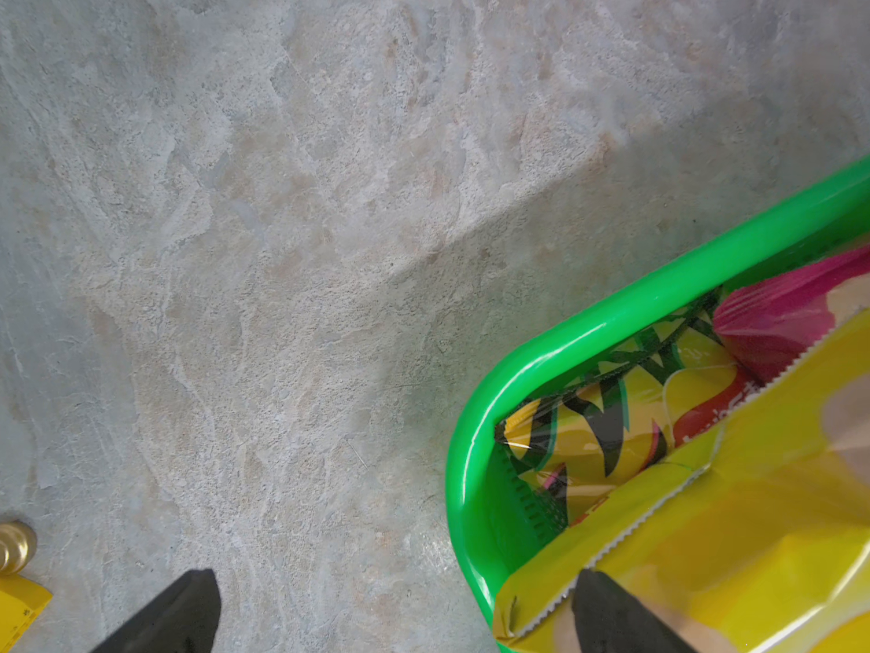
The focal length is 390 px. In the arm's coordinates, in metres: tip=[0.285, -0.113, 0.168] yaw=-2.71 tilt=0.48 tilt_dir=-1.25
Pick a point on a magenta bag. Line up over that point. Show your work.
Magenta bag: pixel (819, 293)
Where the gripper would land: (386, 444)
Error right in the image ≈ 0.152 m
Error up in the image ≈ 0.071 m
Image right, in the arm's axes = (cos(yaw), sin(yaw)) = (cos(-2.71), sin(-2.71)) = (-0.908, -0.418)
Image up, in the arm's axes = (-sin(yaw), cos(yaw)) = (0.418, -0.908)
Move = error right × image right + error up × image up = 0.152 × (-0.908, -0.418) + 0.071 × (0.418, -0.908) = (-0.108, -0.128) m
New position = tip + move = (0.285, -0.113) + (-0.108, -0.128) = (0.177, -0.241) m
Distance to move = √((-0.108)² + (-0.128)²) = 0.167 m
Already lined up (within 0.02 m)? 0.167 ≥ 0.02, so no
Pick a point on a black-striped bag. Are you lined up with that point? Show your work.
Black-striped bag: pixel (608, 421)
Where the gripper would land: (386, 444)
Error right in the image ≈ 0.093 m
Error up in the image ≈ 0.025 m
Image right, in the arm's axes = (cos(yaw), sin(yaw)) = (cos(-2.71), sin(-2.71)) = (-0.908, -0.418)
Image up, in the arm's axes = (-sin(yaw), cos(yaw)) = (0.418, -0.908)
Move = error right × image right + error up × image up = 0.093 × (-0.908, -0.418) + 0.025 × (0.418, -0.908) = (-0.074, -0.062) m
New position = tip + move = (0.285, -0.113) + (-0.074, -0.062) = (0.211, -0.175) m
Distance to move = √((-0.074)² + (-0.062)²) = 0.097 m
Lined up (within 0.02 m)? 0.097 ≥ 0.02, so no
